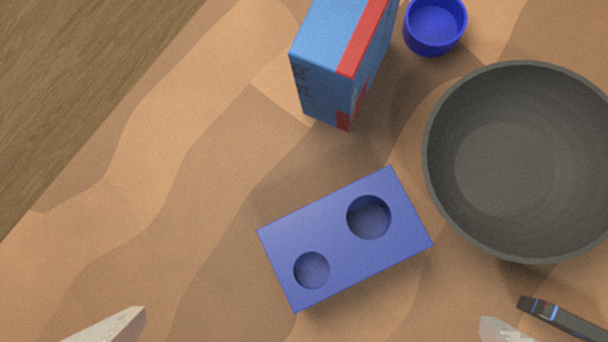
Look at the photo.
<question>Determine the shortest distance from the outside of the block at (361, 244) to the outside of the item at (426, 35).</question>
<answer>approx. 8.1 centimeters</answer>
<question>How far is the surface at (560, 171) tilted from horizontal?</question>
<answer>approx. 36°</answer>
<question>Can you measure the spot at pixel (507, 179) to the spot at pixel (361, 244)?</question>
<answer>approx. 10.2 centimeters</answer>
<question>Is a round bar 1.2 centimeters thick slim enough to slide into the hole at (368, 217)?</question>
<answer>yes</answer>
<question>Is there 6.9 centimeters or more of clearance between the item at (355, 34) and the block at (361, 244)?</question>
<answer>no</answer>
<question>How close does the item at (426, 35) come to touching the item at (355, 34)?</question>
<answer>approx. 0.8 centimeters</answer>
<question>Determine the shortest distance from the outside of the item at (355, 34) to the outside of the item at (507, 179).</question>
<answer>approx. 4.0 centimeters</answer>
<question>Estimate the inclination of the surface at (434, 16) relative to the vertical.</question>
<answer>approx. 90°</answer>
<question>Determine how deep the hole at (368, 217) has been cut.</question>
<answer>approx. 2.5 centimeters</answer>
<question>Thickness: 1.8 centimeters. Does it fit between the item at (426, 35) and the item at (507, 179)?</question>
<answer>yes</answer>
